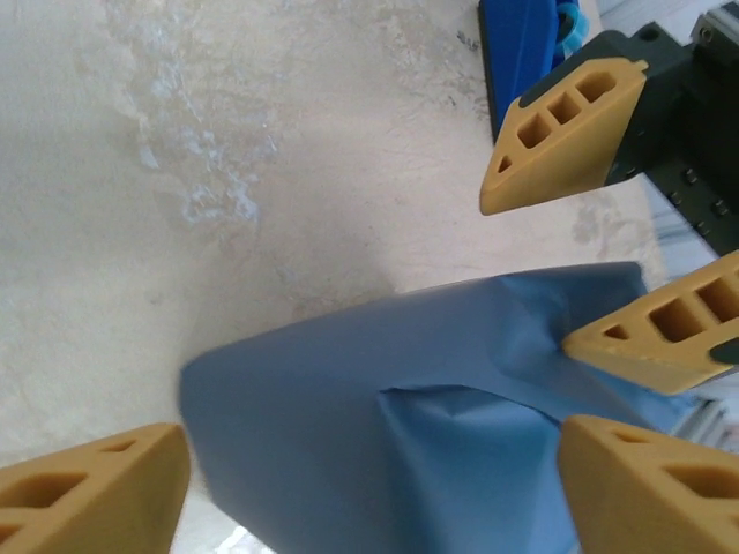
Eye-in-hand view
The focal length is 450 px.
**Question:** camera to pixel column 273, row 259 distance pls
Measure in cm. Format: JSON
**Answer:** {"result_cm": 25.4}

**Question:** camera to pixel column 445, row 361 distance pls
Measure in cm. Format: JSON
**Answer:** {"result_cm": 11.8}

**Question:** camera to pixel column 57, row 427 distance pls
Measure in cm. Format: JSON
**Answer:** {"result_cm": 18.2}

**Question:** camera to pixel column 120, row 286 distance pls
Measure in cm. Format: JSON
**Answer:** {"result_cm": 20.5}

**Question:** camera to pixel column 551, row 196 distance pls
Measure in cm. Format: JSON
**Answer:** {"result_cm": 18.0}

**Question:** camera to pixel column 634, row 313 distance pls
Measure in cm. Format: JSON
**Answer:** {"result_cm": 12.7}

